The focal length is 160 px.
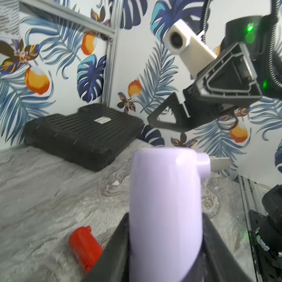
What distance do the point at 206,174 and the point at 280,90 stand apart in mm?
246

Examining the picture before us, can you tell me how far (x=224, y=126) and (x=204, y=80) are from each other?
1.789ft

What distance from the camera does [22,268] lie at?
0.298 meters

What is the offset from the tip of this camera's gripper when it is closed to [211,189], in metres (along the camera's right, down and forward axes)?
(0.241, 0.119, 0.450)

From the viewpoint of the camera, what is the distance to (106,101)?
2.737 ft

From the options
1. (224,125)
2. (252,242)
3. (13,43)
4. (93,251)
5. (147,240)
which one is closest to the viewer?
(147,240)

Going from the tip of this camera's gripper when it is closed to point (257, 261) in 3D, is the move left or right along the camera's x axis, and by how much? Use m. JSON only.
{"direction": "right", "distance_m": 0.263}

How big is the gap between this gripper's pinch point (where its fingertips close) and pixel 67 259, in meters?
0.302

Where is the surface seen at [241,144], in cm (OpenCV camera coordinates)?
(42.2, 1.4, 60.3)

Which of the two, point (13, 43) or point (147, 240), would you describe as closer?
point (147, 240)

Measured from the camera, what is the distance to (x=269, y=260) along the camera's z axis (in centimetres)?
34.3

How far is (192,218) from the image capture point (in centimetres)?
6.9

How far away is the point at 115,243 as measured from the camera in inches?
3.02

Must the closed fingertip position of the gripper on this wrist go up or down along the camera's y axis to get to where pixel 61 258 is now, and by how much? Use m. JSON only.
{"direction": "down", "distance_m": 0.148}

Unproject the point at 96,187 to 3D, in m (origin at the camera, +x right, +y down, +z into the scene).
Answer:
(-0.118, 0.117, 0.467)

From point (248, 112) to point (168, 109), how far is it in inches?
19.00

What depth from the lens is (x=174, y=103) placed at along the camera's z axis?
24.9 centimetres

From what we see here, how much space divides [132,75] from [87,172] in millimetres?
462

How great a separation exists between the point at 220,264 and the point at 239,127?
0.657 m

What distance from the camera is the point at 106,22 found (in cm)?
68.5

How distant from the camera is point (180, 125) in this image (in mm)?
242

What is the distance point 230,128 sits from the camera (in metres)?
0.607

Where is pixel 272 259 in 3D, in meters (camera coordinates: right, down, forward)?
(0.316, 0.268, 0.344)

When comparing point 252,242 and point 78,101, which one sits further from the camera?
point 78,101

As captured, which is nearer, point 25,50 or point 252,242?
point 252,242

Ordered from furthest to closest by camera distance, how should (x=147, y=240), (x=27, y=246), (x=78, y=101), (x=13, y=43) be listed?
(x=78, y=101) > (x=13, y=43) > (x=27, y=246) > (x=147, y=240)

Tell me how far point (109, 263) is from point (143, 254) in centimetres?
1.3
